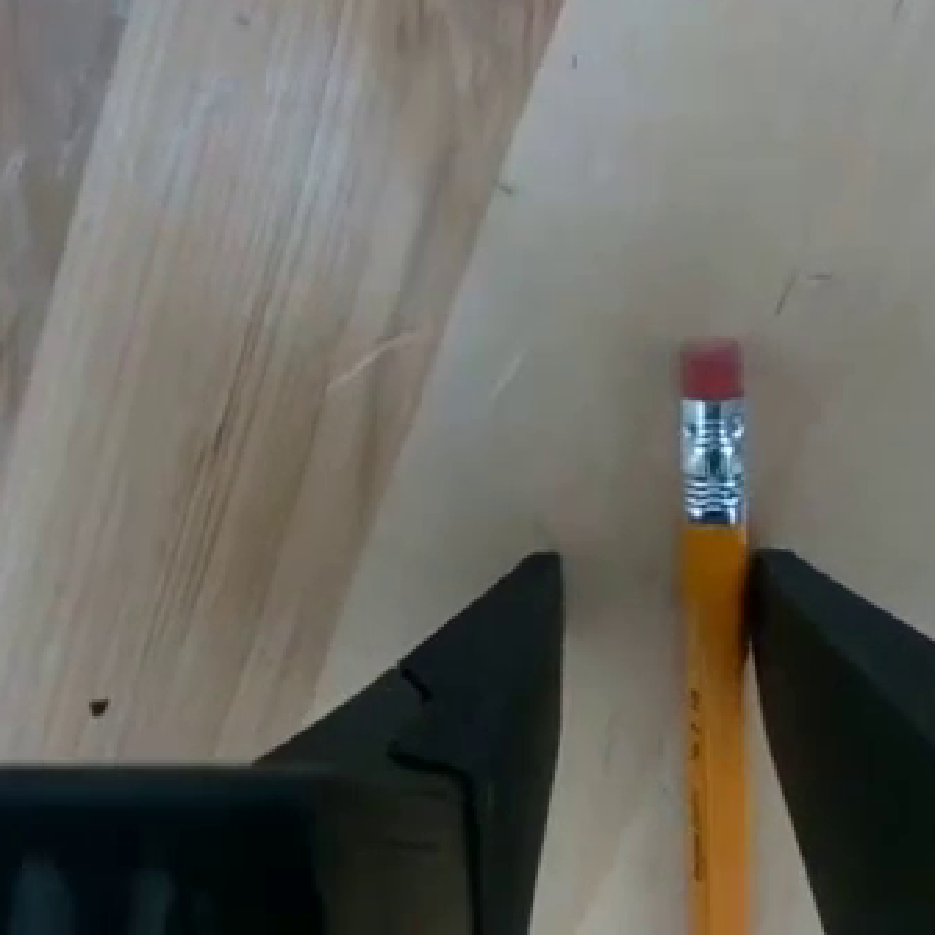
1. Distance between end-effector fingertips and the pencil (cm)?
1.4 centimetres
